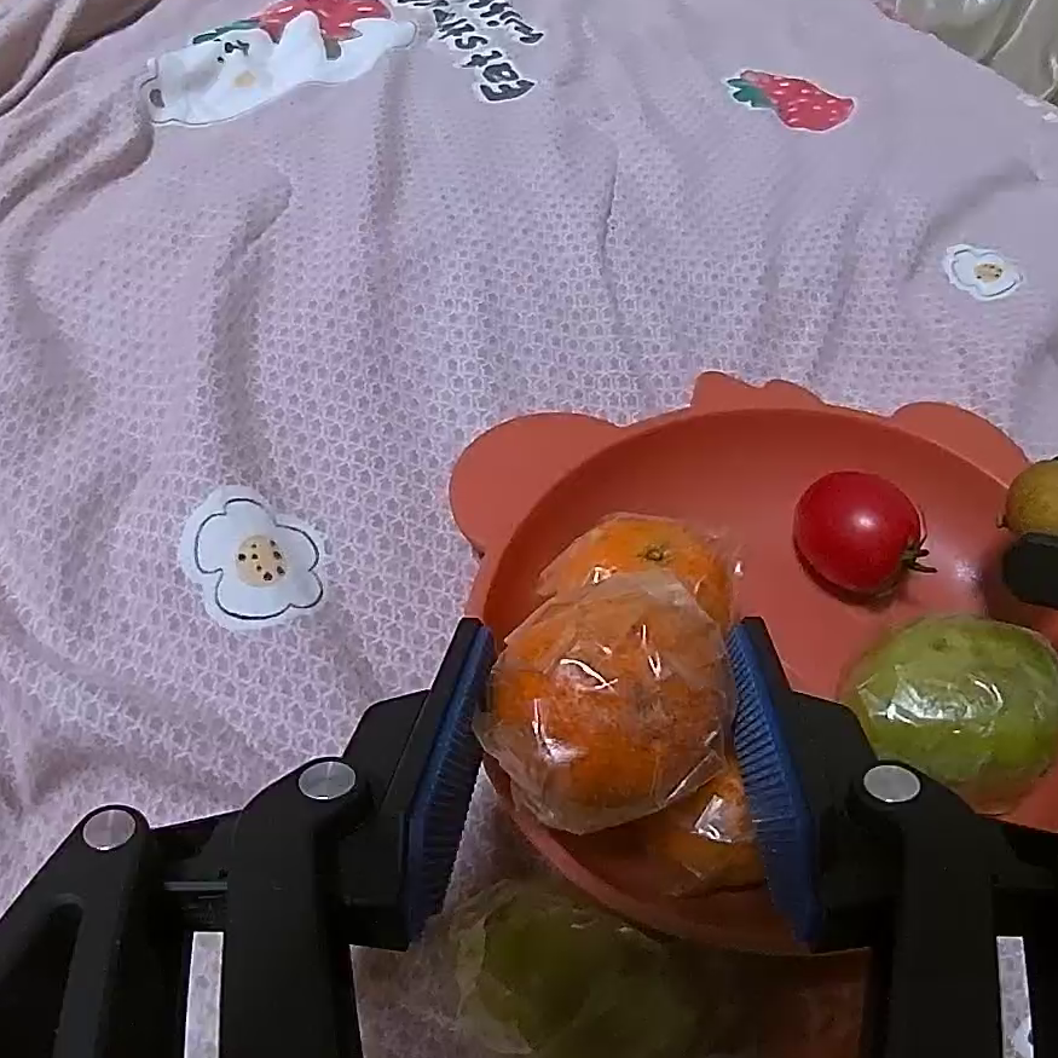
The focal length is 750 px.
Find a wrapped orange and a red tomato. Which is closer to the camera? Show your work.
Wrapped orange: pixel (605, 711), depth ≈ 9.8 cm
Red tomato: pixel (856, 527), depth ≈ 17.1 cm
Comparison: 9.8 < 17.1
Closer to the camera: wrapped orange
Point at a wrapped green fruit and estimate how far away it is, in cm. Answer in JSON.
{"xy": [961, 691], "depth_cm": 13.0}
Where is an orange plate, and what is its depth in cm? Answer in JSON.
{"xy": [730, 464], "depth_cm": 18.7}
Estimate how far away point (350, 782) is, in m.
0.08
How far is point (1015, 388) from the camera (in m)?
0.21
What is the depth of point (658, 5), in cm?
38.0
